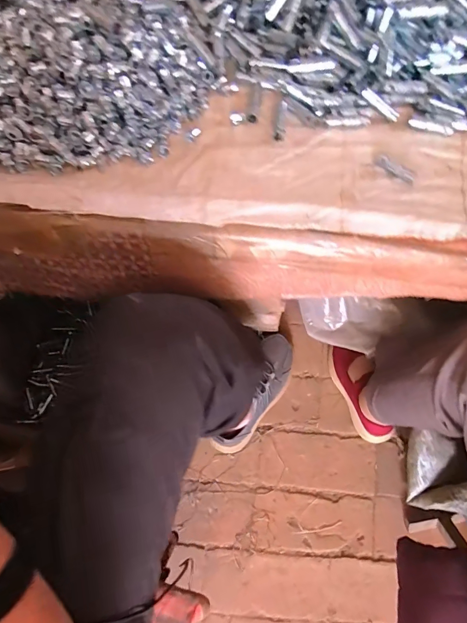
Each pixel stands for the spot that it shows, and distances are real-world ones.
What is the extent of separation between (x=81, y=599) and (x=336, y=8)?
21.66 inches

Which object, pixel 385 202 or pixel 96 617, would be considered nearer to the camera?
pixel 96 617

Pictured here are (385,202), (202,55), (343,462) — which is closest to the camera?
(385,202)

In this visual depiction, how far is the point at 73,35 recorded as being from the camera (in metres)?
0.360

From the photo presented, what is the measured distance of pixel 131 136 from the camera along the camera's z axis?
1.214 feet

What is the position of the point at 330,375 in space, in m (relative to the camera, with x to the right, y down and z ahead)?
(0.220, 0.147, 0.788)

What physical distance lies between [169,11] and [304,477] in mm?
728

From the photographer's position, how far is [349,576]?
0.642m

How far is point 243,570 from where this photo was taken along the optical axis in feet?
2.154

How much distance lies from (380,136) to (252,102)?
13.0 cm

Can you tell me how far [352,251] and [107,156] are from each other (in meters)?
0.242

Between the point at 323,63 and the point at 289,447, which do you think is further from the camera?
the point at 289,447

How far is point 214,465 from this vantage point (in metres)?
0.736

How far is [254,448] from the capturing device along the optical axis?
2.441ft

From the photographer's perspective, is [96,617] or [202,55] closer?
[96,617]

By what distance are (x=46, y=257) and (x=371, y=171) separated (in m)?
0.325

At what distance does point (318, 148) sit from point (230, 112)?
0.093 metres

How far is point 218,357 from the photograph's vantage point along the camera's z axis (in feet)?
1.034

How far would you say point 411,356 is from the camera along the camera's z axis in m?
0.490

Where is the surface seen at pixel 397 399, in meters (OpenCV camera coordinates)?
(0.244, 0.132, 0.511)

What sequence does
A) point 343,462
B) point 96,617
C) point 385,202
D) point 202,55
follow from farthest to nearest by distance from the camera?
1. point 343,462
2. point 202,55
3. point 385,202
4. point 96,617

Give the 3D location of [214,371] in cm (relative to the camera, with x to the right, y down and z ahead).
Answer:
(-1.4, 5.3, 31.1)

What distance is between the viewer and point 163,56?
15.23 inches
